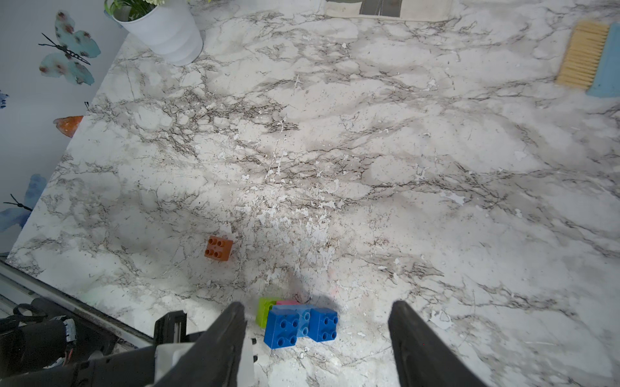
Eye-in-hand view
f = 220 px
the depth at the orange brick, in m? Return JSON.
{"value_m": 0.343}

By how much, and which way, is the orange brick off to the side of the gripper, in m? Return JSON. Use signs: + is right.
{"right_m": -0.150}

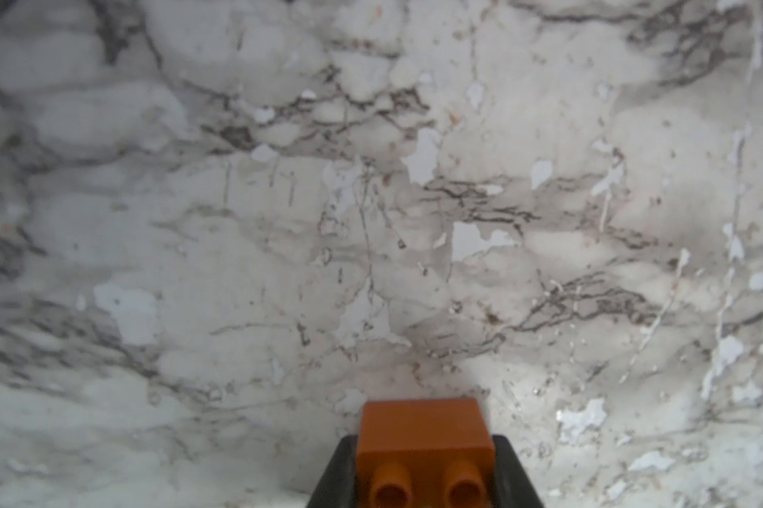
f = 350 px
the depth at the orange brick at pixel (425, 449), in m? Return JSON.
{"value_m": 0.079}

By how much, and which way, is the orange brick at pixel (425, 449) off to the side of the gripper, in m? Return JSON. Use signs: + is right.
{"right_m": 0.002}

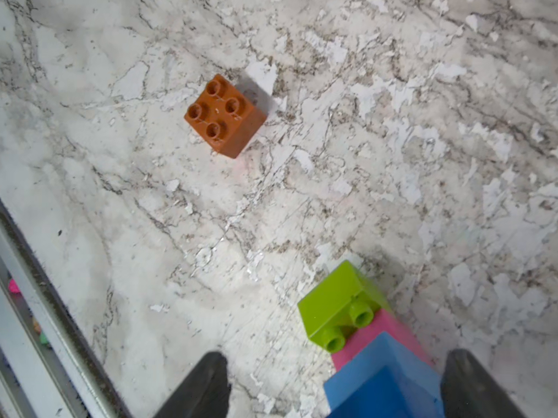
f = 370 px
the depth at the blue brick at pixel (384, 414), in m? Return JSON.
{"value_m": 0.110}

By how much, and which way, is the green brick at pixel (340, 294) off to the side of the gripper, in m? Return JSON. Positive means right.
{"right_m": 0.005}

